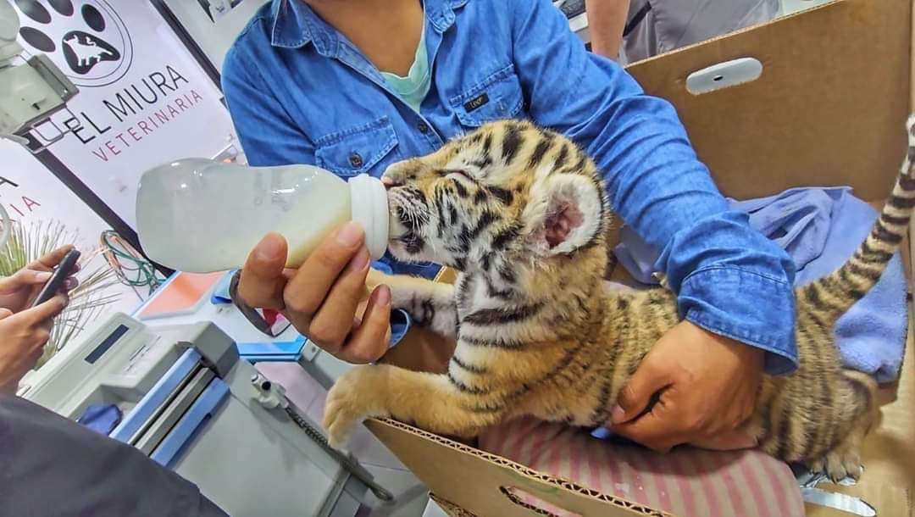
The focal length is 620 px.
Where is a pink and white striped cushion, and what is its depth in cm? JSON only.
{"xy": [652, 470], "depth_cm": 52.4}
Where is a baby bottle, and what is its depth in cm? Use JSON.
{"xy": [250, 211], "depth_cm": 44.3}
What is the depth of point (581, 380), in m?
0.522
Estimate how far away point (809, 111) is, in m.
0.701
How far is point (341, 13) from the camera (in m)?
0.576
